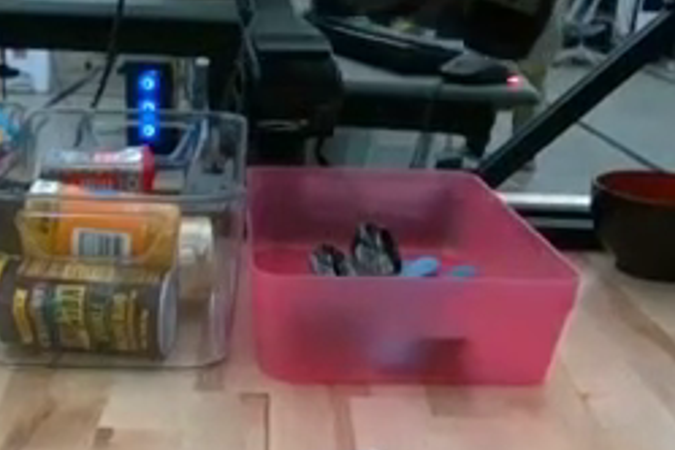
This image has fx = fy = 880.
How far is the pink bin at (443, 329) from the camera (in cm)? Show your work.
True span ≈ 18.6 cm
Opposite edges: (253, 276), (576, 276)
Apparent span = 576 - 253 = 323 px
Distance from the camera = focal length * true span / apparent span = 880 * 18.6 / 323 = 50.7 cm
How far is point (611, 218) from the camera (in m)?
0.681
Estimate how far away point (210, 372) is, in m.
0.511
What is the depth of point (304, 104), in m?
0.689
